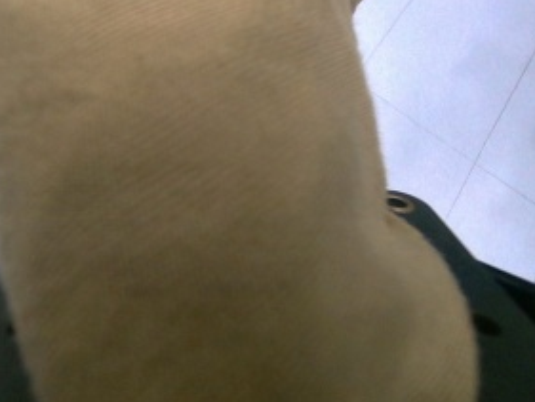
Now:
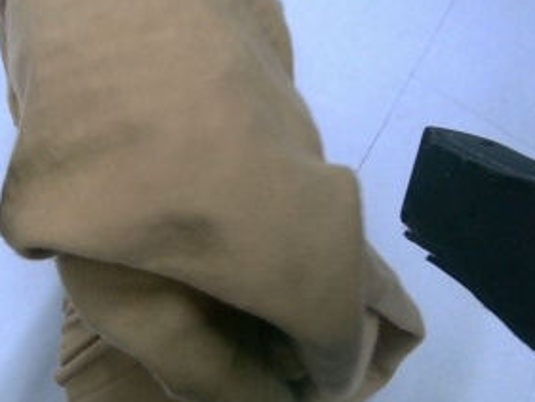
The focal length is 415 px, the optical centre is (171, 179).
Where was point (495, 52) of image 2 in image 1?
[417, 67]
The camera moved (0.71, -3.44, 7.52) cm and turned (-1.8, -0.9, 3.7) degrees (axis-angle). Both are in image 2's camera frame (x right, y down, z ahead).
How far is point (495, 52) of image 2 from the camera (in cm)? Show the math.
Match in image 1: (417, 67)
Lens distortion: small
Without the rotation = (417, 67) rotated by (1.8, 0.9, -3.7) degrees = (420, 36)
Disparity in x = 420 − 495 = -75 px
Pixels from centre = 420 − 171 = 249 px
Depth = (focal length × move right − pixels from centre × move ahead) ÷ disparity = (415 × 0.71 − 249 × 7.52) ÷ (-75) = (294.65 − 1872.48) ÷ (-75) = -1577.83 ÷ (-75) = 21.0 cm
